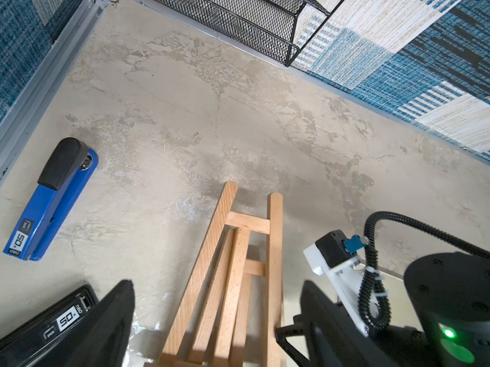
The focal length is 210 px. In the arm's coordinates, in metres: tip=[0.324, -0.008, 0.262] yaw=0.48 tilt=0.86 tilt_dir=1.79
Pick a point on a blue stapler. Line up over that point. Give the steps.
Blue stapler: pixel (73, 160)
Going straight down, the gripper lands at: (172, 265)
Error right in the image ≈ -0.135 m
Error up in the image ≈ 0.119 m
Image right, in the arm's axes = (cos(yaw), sin(yaw)) = (cos(0.48), sin(0.48)) = (0.887, 0.462)
Image up, in the arm's axes = (-sin(yaw), cos(yaw)) = (-0.462, 0.887)
Move = error right × image right + error up × image up = -0.135 × (0.887, 0.462) + 0.119 × (-0.462, 0.887) = (-0.175, 0.043) m
Target = tip + move = (0.324, -0.008) + (-0.175, 0.043) = (0.149, 0.035) m
Length of the move = √((-0.175)² + 0.043²) = 0.180 m
Lined up before moving (within 0.02 m)? 0.180 ≥ 0.02, so no
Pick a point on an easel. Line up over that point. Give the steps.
Easel: pixel (237, 269)
Going straight down, the gripper lands at: (172, 265)
Error right in the image ≈ 0.084 m
Error up in the image ≈ -0.004 m
Image right, in the arm's axes = (cos(yaw), sin(yaw)) = (cos(0.48), sin(0.48)) = (0.887, 0.462)
Image up, in the arm's axes = (-sin(yaw), cos(yaw)) = (-0.462, 0.887)
Move = error right × image right + error up × image up = 0.084 × (0.887, 0.462) + (-0.004) × (-0.462, 0.887) = (0.076, 0.035) m
Target = tip + move = (0.324, -0.008) + (0.076, 0.035) = (0.400, 0.027) m
Length of the move = √(0.076² + 0.035²) = 0.084 m
Lined up before moving (within 0.02 m)? 0.084 ≥ 0.02, so no
